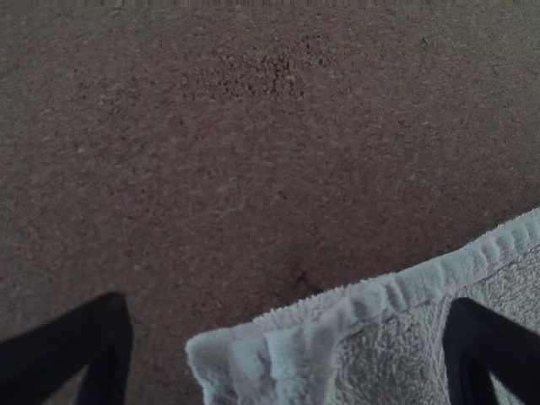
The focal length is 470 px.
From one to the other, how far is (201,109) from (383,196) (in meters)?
0.06

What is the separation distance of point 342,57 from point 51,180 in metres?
0.10

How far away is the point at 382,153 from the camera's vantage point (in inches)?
5.91

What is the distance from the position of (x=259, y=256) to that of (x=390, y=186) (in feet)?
0.16

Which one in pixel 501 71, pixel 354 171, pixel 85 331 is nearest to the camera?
pixel 85 331

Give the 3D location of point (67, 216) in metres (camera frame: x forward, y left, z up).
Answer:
(0.125, 0.067, -0.002)

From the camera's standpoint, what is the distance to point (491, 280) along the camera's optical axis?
0.617 ft

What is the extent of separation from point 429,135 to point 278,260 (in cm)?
6.9

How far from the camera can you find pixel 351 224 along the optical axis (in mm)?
145

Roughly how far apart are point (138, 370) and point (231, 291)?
1.50 inches

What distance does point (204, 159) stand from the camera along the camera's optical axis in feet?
0.45

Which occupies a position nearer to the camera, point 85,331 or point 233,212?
point 85,331

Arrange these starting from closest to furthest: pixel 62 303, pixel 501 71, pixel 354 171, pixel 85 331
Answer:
pixel 85 331 < pixel 62 303 < pixel 354 171 < pixel 501 71

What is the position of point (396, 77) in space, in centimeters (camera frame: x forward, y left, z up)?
(15.5, -3.7, 4.7)

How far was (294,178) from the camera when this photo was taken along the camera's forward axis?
14.2 cm

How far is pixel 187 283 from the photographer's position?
5.16 inches

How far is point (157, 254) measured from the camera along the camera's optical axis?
0.427 feet

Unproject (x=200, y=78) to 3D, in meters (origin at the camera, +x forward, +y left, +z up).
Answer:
(0.139, 0.028, 0.042)

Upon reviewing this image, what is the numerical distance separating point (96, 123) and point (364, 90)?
89mm

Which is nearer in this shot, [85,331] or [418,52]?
[85,331]

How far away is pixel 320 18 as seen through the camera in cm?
15.1

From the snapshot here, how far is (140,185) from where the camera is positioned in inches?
5.16

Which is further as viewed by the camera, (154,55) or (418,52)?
(418,52)
